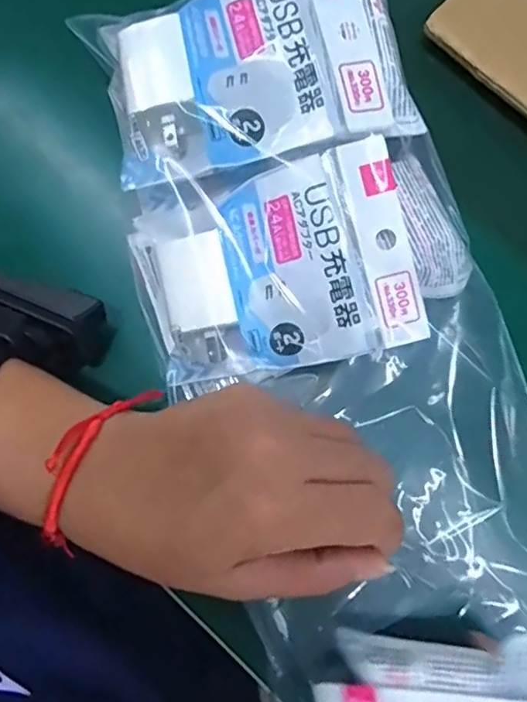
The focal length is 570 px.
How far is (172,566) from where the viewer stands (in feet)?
0.715

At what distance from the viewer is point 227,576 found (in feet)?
0.713

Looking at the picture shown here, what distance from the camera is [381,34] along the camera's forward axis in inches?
10.63

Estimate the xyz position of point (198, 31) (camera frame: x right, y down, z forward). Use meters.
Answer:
(-0.031, -0.153, 0.273)

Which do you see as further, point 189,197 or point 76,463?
point 189,197

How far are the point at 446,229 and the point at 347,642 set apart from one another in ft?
0.658

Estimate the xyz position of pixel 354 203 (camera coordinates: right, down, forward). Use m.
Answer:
(0.043, -0.069, 0.268)

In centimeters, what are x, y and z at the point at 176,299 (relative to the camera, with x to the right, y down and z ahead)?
(-4.2, -2.5, 28.0)

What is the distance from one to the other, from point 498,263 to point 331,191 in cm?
13.0

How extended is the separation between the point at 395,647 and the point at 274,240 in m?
0.193

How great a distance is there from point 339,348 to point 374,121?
108 mm

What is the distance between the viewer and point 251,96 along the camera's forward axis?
268 mm

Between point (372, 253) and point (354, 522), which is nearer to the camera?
point (354, 522)

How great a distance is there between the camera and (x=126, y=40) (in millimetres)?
275

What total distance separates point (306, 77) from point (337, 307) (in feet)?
0.356

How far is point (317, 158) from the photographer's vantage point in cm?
26.8

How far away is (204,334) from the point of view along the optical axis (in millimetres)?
283

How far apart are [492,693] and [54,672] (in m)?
0.179

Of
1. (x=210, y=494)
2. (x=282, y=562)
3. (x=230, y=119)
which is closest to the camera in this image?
(x=210, y=494)

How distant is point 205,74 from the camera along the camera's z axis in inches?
10.53

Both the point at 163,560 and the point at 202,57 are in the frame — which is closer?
the point at 163,560

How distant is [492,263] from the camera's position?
33.8 cm

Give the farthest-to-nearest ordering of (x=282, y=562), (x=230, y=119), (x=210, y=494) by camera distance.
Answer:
(x=230, y=119) > (x=282, y=562) > (x=210, y=494)
